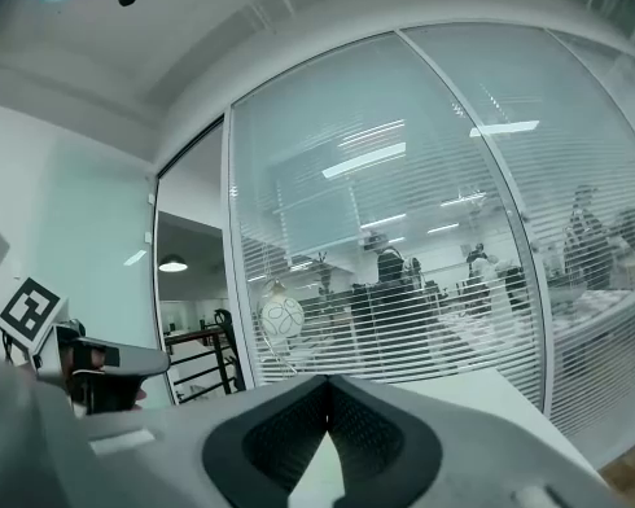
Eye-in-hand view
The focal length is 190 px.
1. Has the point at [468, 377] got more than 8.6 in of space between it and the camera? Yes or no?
yes
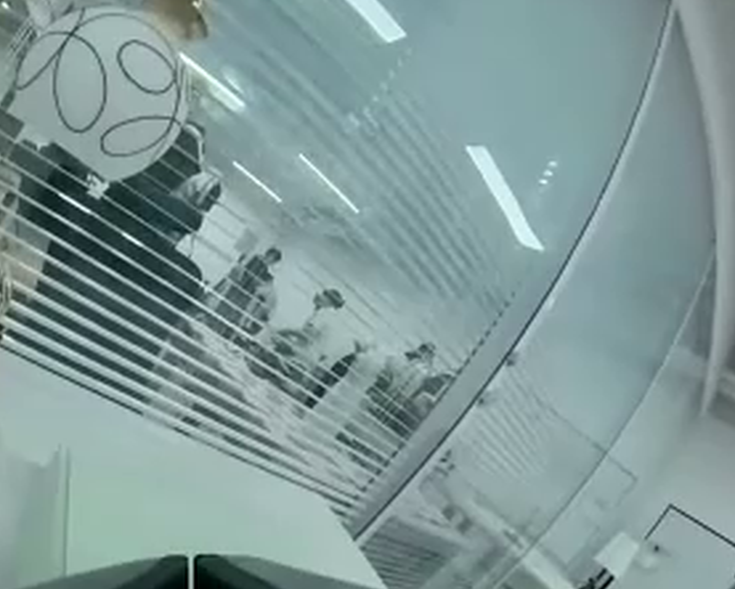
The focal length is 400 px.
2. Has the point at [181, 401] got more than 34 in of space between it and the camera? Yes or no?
no
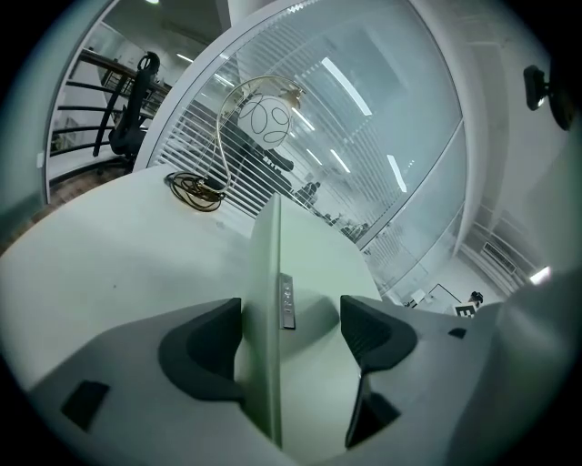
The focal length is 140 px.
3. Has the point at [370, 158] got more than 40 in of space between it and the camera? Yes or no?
no
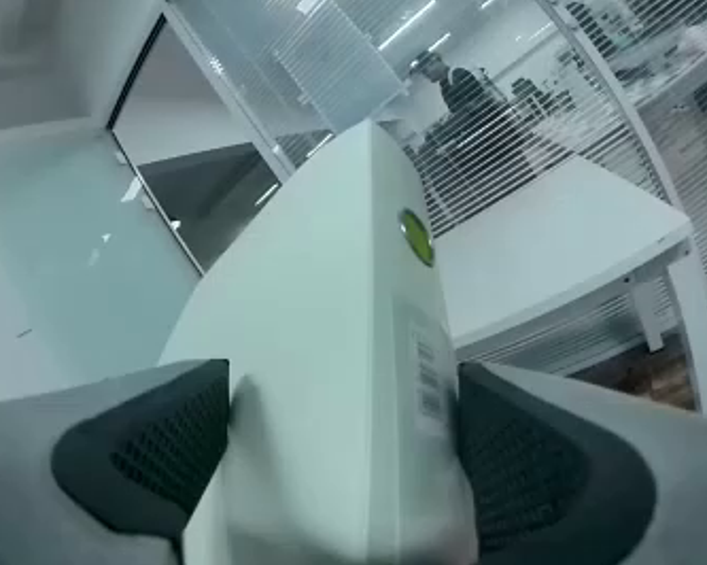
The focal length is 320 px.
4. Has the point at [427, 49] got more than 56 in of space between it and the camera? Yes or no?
no
